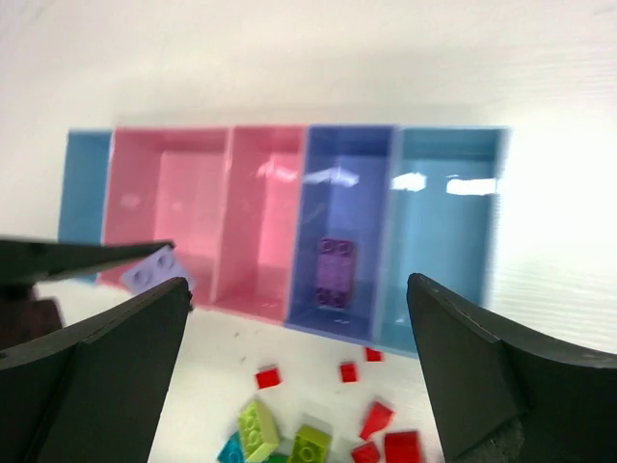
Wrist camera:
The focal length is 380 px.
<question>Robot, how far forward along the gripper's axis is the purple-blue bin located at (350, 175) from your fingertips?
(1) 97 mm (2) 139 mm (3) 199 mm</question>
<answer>(3)</answer>
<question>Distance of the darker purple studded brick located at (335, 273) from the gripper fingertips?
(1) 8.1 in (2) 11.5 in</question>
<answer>(1)</answer>
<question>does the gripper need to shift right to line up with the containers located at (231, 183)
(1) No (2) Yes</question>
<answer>(1)</answer>
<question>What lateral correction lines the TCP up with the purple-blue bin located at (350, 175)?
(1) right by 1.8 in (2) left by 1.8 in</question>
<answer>(1)</answer>
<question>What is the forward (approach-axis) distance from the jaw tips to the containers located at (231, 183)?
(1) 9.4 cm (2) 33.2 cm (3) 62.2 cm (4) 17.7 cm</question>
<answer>(4)</answer>
